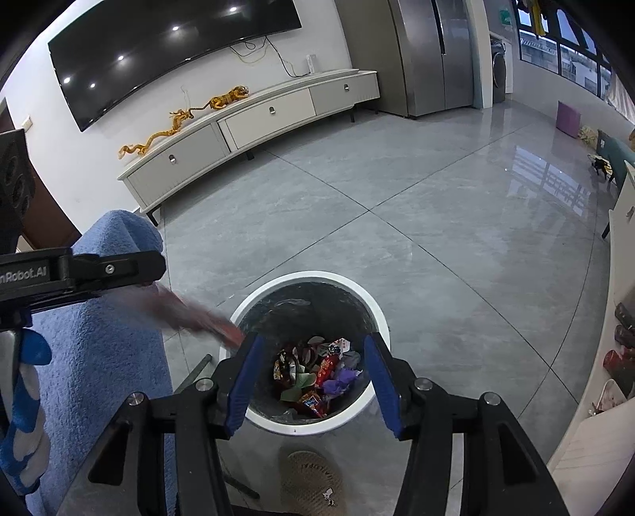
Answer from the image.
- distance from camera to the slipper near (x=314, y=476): 36 centimetres
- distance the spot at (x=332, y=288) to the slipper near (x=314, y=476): 37 centimetres
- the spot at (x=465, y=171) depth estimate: 91 centimetres
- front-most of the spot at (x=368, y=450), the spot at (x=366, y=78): the spot at (x=368, y=450)
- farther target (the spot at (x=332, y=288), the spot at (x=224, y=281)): the spot at (x=224, y=281)
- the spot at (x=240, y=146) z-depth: 124 centimetres
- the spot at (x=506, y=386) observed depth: 40 centimetres
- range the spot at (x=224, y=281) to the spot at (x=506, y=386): 91 centimetres
